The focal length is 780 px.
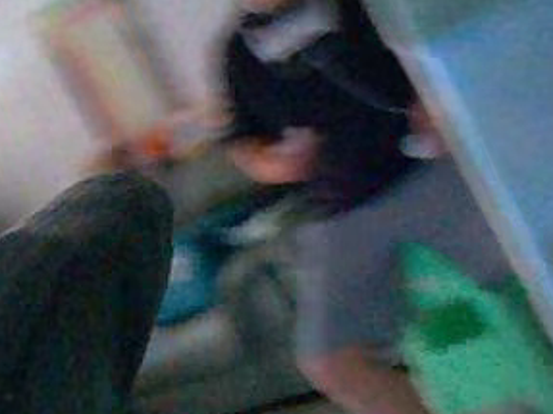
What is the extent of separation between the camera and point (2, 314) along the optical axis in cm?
7.0

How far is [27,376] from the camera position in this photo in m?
0.07

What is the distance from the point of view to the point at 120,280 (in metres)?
0.08

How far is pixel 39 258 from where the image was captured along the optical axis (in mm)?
78

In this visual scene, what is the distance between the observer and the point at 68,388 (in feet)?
0.24

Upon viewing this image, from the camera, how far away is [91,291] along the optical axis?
7.8 centimetres
